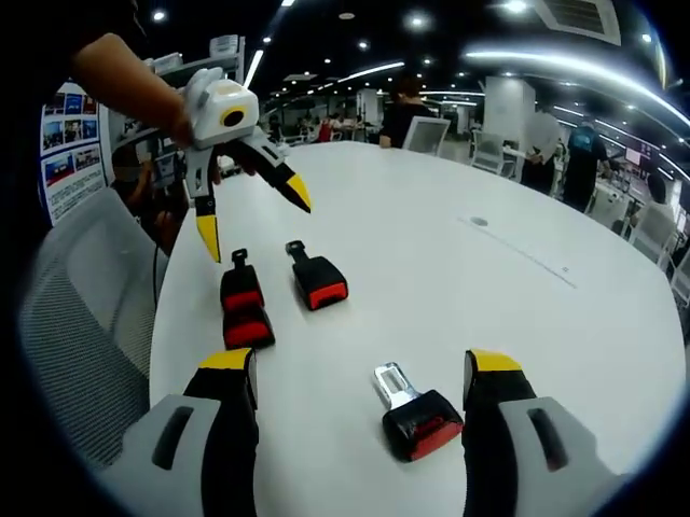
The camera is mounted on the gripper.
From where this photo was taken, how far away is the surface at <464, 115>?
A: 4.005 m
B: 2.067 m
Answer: A
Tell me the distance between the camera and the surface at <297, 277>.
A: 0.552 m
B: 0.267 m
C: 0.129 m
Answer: B
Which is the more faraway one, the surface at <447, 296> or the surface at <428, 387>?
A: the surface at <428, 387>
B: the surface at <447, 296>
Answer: B
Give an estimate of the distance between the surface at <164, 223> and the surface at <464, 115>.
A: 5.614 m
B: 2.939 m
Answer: A
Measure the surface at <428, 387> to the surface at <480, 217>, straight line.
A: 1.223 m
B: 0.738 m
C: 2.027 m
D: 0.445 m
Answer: D
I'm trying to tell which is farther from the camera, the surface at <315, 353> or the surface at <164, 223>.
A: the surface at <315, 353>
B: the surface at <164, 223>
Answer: B
